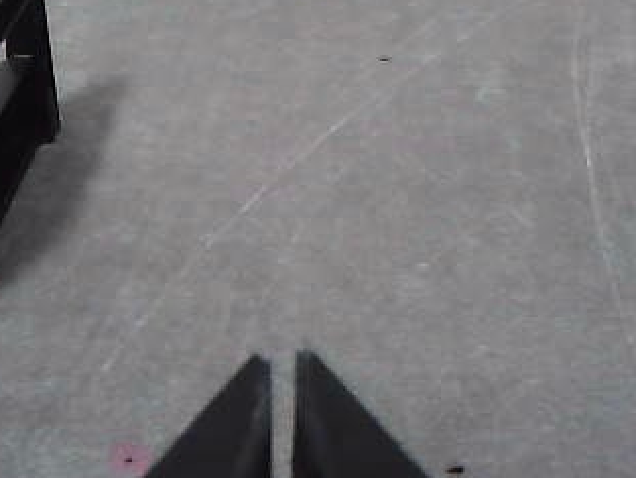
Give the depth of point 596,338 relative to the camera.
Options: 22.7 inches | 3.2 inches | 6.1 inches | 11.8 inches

11.8 inches

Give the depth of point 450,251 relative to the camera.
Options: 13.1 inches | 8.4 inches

13.1 inches

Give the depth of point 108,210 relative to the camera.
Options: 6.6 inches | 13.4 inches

13.4 inches

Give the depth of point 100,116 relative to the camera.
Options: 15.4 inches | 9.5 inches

15.4 inches

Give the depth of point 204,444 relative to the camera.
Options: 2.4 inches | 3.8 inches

3.8 inches

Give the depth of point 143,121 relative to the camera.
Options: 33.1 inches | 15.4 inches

15.4 inches

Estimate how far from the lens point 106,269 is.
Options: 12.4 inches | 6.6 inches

12.4 inches

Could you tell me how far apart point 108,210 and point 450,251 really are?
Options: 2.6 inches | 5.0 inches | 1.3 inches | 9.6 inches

5.0 inches

